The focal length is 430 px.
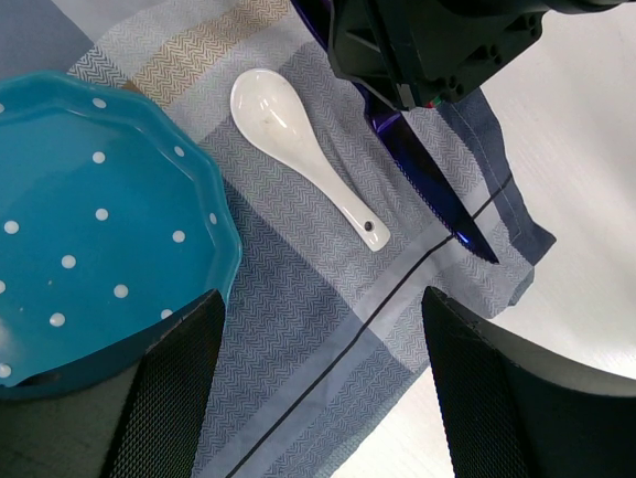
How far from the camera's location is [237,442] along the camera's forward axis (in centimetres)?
24.6

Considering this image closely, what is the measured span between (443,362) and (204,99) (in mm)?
206

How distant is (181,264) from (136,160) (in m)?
0.06

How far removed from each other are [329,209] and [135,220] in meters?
0.11

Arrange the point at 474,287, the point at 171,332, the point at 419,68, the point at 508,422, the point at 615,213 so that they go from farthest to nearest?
the point at 615,213
the point at 474,287
the point at 419,68
the point at 171,332
the point at 508,422

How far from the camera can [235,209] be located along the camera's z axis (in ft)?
0.84

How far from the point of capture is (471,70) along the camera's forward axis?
144 mm

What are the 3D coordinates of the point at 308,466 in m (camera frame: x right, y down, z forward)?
(-0.006, 0.136, 0.254)

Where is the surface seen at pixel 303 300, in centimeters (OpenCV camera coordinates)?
(-0.9, 3.7, 26.0)

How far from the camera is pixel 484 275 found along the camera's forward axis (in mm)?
283

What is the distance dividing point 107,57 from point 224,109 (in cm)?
6.9

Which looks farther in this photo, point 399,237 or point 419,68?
point 399,237

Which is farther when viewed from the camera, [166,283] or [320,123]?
[320,123]

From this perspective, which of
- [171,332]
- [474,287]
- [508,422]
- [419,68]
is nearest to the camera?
[508,422]

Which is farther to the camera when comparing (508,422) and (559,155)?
(559,155)

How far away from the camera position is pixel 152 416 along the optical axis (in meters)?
0.09

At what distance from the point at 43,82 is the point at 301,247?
0.532ft

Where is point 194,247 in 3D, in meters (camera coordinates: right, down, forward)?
(-0.070, 0.005, 0.246)

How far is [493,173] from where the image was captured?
0.29 metres

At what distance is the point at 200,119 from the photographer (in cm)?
25.7

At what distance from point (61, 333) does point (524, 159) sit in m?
0.31

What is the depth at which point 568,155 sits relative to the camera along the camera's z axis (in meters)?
0.30

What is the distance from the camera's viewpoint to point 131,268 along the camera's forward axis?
0.784 ft
